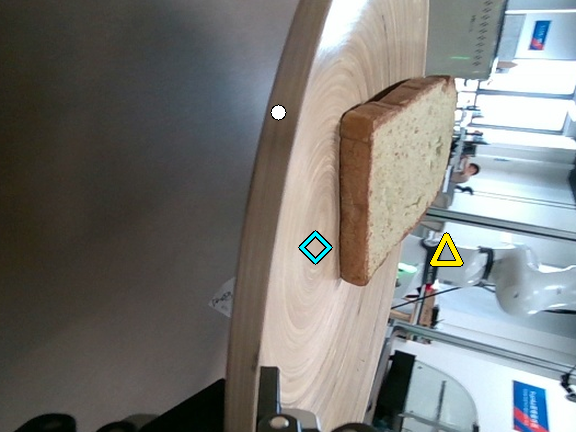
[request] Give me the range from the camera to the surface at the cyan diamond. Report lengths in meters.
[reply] Close to 0.183 m.
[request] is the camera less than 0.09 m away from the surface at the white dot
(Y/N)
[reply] N
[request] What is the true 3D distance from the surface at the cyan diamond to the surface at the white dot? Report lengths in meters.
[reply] That's roughly 0.084 m.
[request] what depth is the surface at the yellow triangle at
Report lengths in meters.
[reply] I'd estimate 1.122 m.
